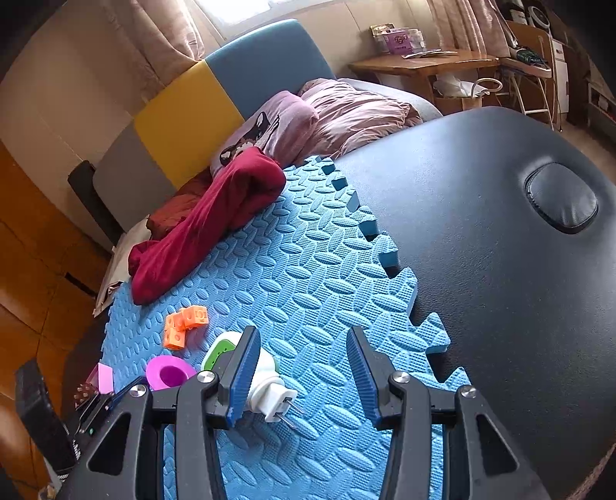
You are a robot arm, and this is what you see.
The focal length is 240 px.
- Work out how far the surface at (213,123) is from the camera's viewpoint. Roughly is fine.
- Roughly 692 mm.
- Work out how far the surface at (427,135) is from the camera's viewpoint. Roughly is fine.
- Roughly 296 mm.
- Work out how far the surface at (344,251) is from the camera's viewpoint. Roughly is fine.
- Roughly 222 mm.
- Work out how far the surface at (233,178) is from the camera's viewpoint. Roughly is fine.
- Roughly 256 mm.
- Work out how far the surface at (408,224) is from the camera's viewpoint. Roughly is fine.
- Roughly 219 mm.
